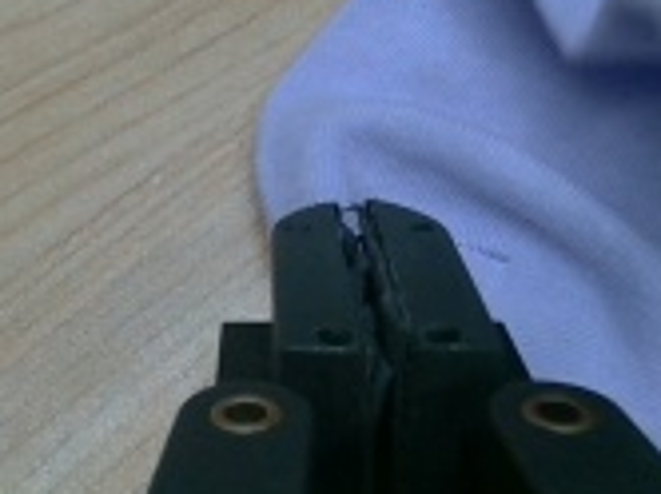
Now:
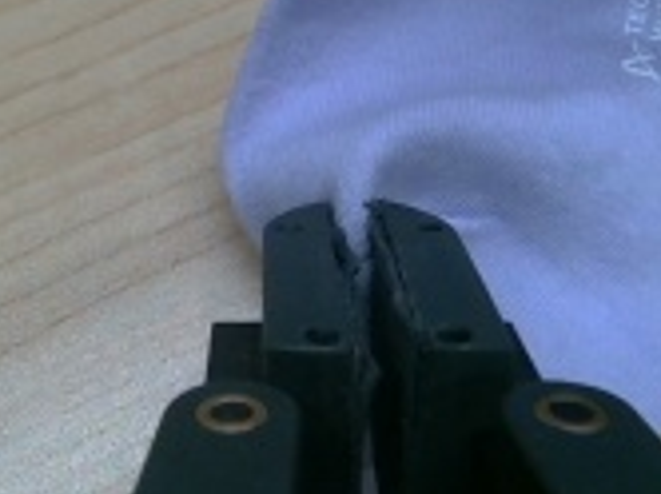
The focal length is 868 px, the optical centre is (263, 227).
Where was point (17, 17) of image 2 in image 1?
out of view
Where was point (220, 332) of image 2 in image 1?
on the gripper
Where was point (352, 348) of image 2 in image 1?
on the gripper
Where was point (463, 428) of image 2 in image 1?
on the gripper
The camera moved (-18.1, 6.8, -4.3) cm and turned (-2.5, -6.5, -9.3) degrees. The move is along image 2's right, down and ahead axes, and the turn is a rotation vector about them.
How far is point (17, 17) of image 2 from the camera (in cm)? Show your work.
Same point in image 1: out of view, so can't triangulate
Depth ≈ 14.0 cm
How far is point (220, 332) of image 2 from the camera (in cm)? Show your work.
Same point in image 1: it moves with the camera, so can't triangulate
Depth ≈ 9.1 cm
